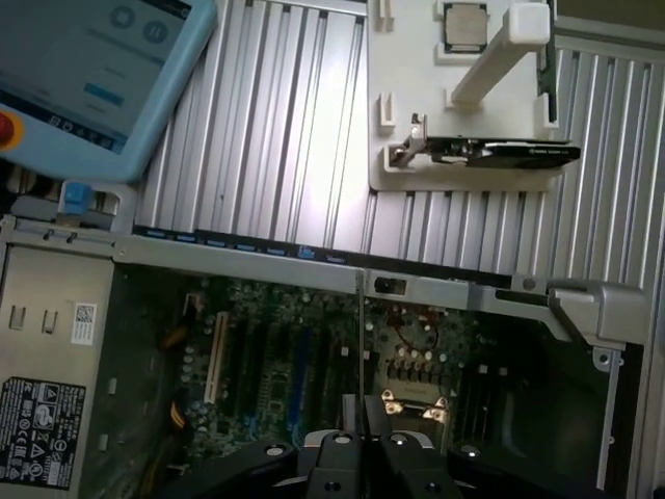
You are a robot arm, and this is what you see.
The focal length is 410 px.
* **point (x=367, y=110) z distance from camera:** 435 millimetres.
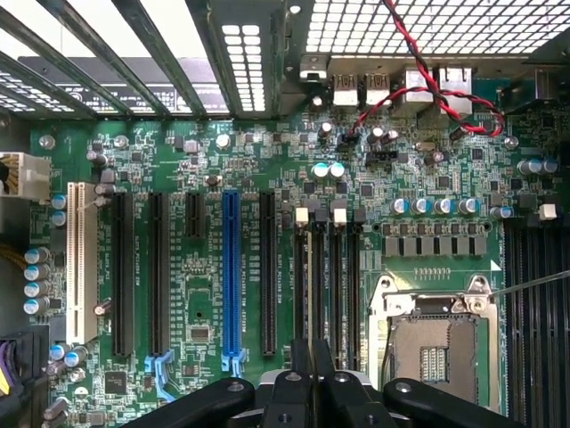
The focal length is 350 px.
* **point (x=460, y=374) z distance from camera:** 202 millimetres.
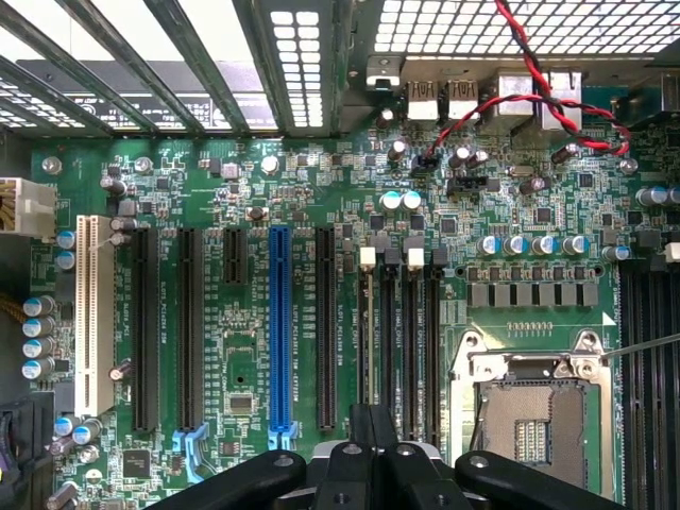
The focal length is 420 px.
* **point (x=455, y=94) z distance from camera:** 182 millimetres.
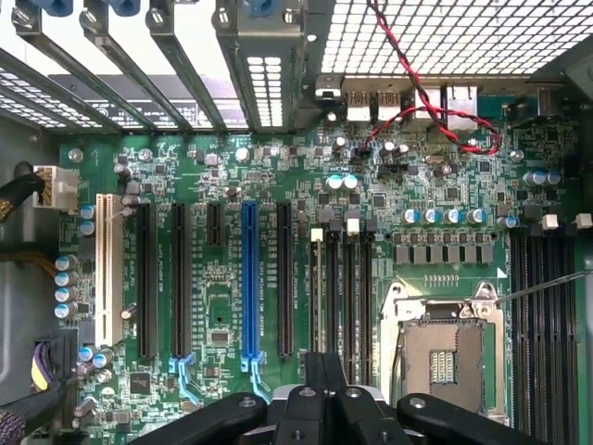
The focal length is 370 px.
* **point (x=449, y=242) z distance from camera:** 224 millimetres.
